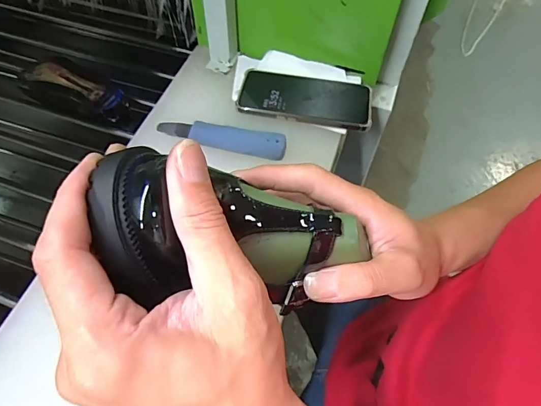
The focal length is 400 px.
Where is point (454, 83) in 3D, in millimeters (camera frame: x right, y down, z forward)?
(894, -578, 1965)

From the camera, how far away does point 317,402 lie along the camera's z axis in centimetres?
52.0

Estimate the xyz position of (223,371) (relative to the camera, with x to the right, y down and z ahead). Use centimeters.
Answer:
(-1.9, 6.7, 16.0)

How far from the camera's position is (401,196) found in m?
1.631

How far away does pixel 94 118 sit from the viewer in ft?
1.847

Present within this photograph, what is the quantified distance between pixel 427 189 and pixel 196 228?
4.326 ft

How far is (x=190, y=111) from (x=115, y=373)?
15.46 inches

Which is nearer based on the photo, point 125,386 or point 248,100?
point 125,386

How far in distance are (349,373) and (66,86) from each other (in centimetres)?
52.3

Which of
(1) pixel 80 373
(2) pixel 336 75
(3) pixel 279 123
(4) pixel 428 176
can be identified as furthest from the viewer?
(4) pixel 428 176

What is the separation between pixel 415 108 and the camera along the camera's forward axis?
1617mm

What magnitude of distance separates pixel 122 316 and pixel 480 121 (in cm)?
220.0

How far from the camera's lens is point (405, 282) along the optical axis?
0.820 ft

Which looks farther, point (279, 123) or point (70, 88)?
point (70, 88)

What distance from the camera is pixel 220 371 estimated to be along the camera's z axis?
160mm

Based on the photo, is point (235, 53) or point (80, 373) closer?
point (80, 373)

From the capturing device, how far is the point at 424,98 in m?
1.620

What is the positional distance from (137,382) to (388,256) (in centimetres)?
17.0

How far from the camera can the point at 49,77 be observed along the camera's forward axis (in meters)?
0.566

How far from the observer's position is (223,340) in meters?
0.164

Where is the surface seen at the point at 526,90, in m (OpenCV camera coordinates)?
(1.255, -0.551, 1.988)

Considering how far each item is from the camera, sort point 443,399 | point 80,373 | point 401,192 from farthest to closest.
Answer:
1. point 401,192
2. point 443,399
3. point 80,373

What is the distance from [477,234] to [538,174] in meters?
0.130
